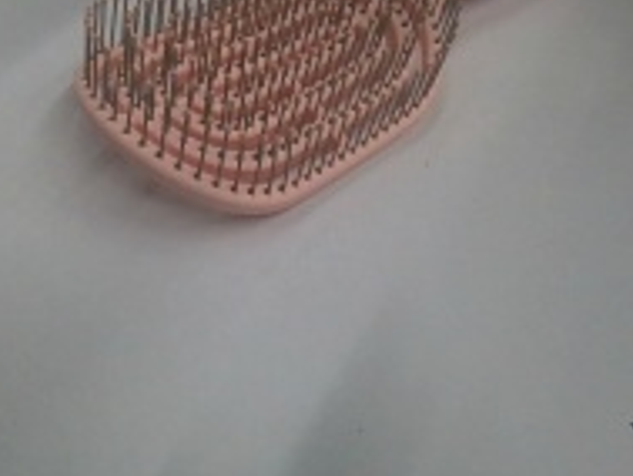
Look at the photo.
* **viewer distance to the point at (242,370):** 17 cm.
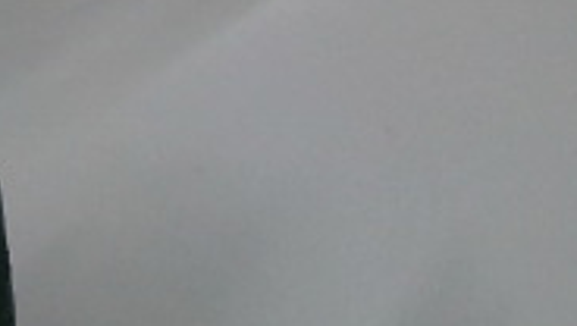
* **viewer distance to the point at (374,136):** 21 cm.
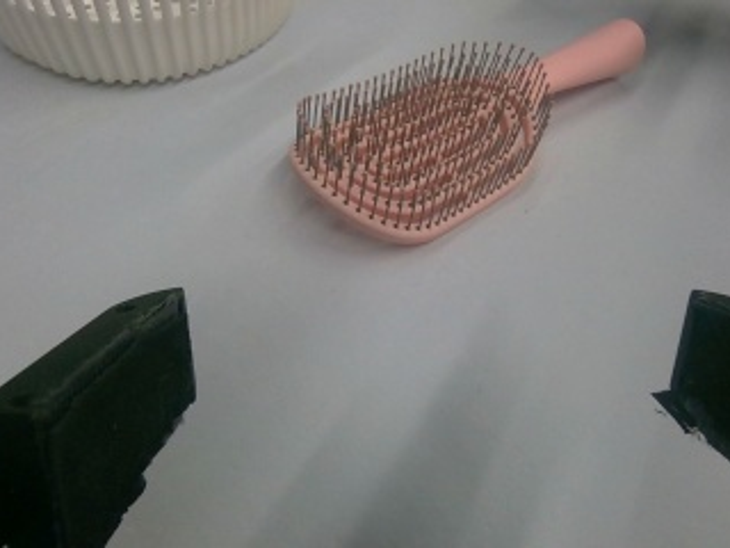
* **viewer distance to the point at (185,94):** 23 cm.
